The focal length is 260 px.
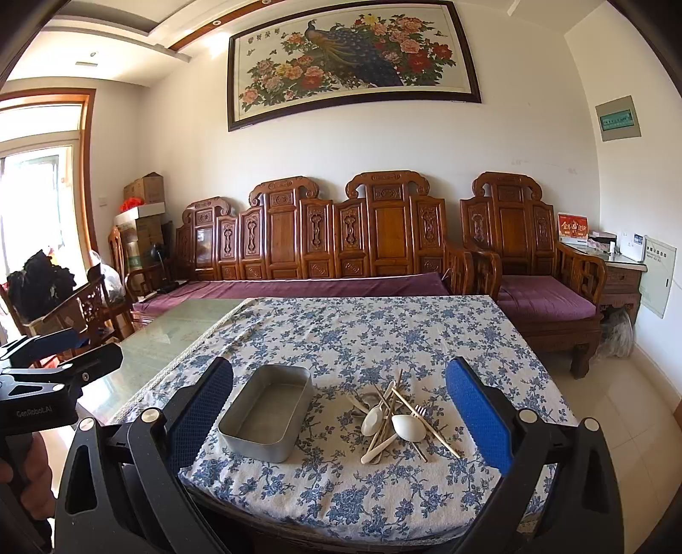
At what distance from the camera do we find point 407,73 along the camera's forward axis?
1.251 meters

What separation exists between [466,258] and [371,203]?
2.566 feet

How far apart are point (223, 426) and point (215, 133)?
6.895 feet

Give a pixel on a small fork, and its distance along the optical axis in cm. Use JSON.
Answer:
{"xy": [421, 411], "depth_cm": 41.5}

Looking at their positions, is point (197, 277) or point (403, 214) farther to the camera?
point (197, 277)

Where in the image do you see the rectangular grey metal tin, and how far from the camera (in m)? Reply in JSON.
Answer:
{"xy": [267, 414], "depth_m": 0.460}

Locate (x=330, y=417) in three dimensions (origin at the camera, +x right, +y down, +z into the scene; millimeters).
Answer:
(-18, 242, 447)

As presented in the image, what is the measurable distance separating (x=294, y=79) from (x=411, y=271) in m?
1.573

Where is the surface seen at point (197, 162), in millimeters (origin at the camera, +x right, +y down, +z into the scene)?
(-1175, -1040, 1764)

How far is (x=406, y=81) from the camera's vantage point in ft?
4.192

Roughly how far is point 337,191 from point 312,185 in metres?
0.169

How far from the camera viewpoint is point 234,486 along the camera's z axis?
0.296 meters

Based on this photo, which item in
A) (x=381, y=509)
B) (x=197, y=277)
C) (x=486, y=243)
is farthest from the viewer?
(x=197, y=277)

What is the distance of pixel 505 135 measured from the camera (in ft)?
4.128

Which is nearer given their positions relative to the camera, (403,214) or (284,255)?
(403,214)

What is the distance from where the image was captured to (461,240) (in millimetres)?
1538

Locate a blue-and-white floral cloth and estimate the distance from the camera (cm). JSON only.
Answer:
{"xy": [341, 341], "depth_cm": 71.2}

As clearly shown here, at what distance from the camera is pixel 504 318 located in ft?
2.342

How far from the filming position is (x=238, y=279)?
1.830 m

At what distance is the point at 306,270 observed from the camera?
67.13 inches
